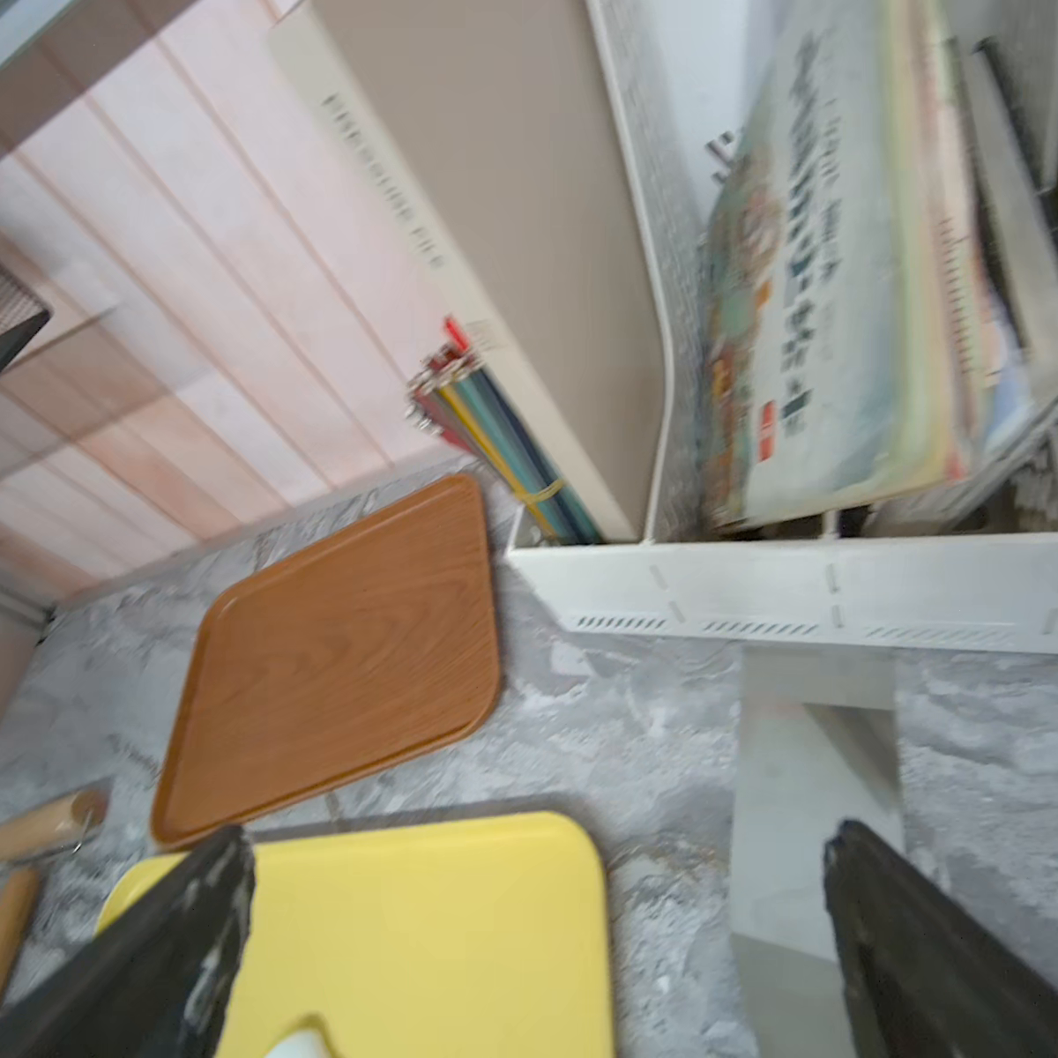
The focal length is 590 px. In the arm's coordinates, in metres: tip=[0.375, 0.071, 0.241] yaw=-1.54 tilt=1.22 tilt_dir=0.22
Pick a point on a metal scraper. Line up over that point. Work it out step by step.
Metal scraper: pixel (812, 780)
Going straight down, the gripper lands at: (789, 991)
Offset right in the image: about 0.030 m
Offset up in the image: about 0.077 m
Image right, in the arm's axes = (cos(yaw), sin(yaw)) = (cos(-1.54), sin(-1.54)) = (0.031, -1.000)
Image up, in the arm's axes = (-sin(yaw), cos(yaw)) = (1.000, 0.031)
Move = offset right * image right + offset up * image up = 0.030 * (0.031, -1.000) + 0.077 * (1.000, 0.031) = (0.078, -0.028) m
Target = tip + move = (0.375, 0.071) + (0.078, -0.028) = (0.453, 0.043) m
Distance to move = sqrt(0.078^2 + (-0.028)^2) = 0.083 m
Lined up before moving (within 0.02 m)? 0.083 >= 0.02, so no
